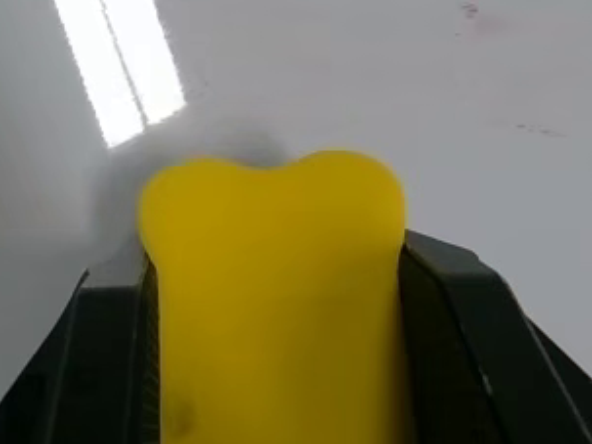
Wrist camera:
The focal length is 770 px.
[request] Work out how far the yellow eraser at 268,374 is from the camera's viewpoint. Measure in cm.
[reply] The depth is 8.4 cm.
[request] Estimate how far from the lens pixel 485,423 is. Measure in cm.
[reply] It's 6.8 cm away.
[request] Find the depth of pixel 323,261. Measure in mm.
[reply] Its depth is about 90 mm.
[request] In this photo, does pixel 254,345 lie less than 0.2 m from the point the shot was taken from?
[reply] Yes
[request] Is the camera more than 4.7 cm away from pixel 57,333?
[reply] Yes
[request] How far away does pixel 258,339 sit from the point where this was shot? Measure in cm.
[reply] 8.5 cm.
